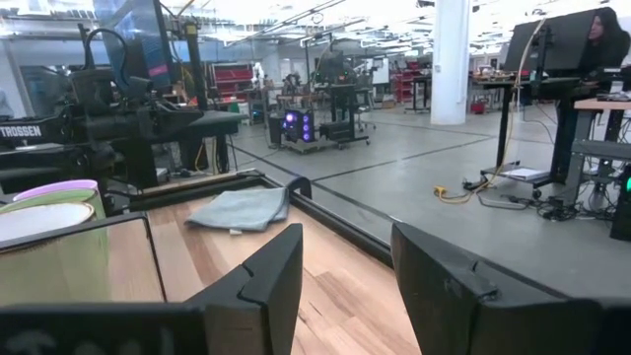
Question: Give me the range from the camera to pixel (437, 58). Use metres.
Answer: 5.234 metres

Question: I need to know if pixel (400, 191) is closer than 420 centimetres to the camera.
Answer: Yes

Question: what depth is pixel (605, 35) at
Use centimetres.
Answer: 245.1 centimetres

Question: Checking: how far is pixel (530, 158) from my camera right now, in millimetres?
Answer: 3502 millimetres

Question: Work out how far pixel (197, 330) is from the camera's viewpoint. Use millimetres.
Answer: 36 millimetres

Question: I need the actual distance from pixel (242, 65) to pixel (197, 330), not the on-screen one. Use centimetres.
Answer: 551.6 centimetres

